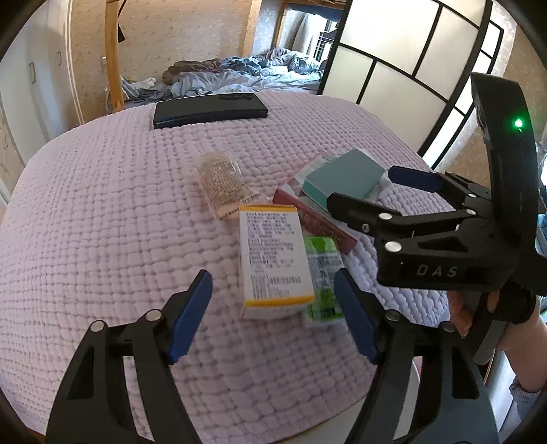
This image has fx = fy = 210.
Of point (415, 92) and point (165, 339), the camera is farther from point (415, 92).
Of point (235, 155) and point (138, 254), the camera is farther from point (235, 155).
Of point (269, 368) and point (183, 335), the camera is farther from point (269, 368).
The depth of point (278, 195) is 0.17m.
Point (278, 195) and point (415, 92) sit about 1.18m from each other.
